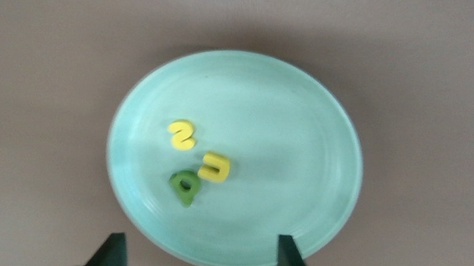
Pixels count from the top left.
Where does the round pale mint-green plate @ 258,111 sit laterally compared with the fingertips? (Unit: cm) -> 3.8cm to the right
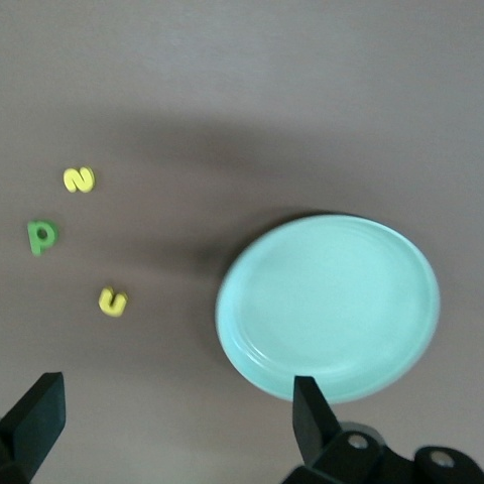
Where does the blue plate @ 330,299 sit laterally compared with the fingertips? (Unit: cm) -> 12.7cm to the right
